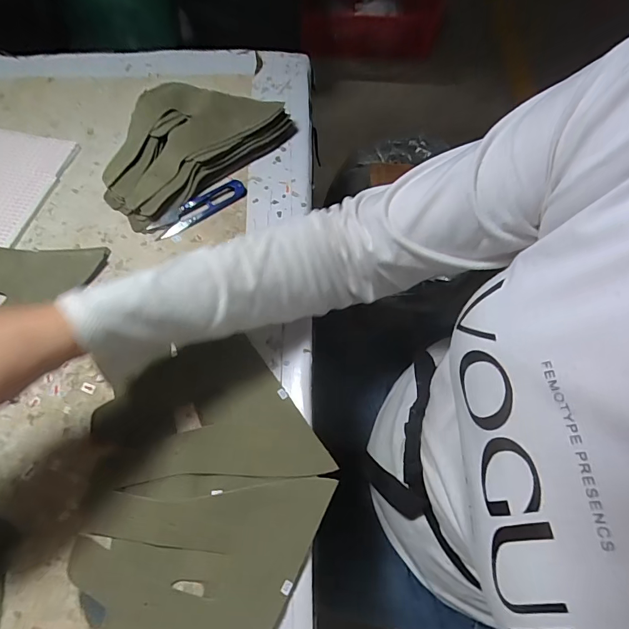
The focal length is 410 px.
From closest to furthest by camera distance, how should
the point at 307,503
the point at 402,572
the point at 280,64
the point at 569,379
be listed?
the point at 569,379, the point at 307,503, the point at 402,572, the point at 280,64

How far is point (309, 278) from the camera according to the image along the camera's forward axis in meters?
0.317

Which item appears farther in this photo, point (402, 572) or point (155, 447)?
point (402, 572)

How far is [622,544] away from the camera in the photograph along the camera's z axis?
16.6 cm

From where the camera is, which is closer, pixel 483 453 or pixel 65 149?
pixel 483 453

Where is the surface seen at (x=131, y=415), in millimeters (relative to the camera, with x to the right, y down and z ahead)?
(-149, 83, 334)

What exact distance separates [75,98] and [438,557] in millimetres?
638

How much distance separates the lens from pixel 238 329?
0.994ft

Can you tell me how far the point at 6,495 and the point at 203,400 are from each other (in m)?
0.160

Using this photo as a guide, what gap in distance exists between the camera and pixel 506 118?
24.4 cm

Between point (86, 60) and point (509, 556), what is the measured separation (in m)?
0.678

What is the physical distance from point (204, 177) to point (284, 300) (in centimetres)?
19.9

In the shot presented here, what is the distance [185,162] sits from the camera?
1.362 ft

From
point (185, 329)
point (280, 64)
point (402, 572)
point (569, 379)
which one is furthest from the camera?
point (280, 64)

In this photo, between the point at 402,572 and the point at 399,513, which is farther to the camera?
the point at 402,572

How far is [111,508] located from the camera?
30.3 centimetres

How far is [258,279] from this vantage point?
0.289 m

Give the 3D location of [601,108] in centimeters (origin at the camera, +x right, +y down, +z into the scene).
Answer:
(13.2, -9.5, 18.9)

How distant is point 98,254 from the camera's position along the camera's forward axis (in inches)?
15.69

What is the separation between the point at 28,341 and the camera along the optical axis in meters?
0.211

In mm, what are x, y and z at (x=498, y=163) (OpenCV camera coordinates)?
(106, -87, 236)

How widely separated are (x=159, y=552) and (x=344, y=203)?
29.4 centimetres

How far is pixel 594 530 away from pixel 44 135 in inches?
23.93
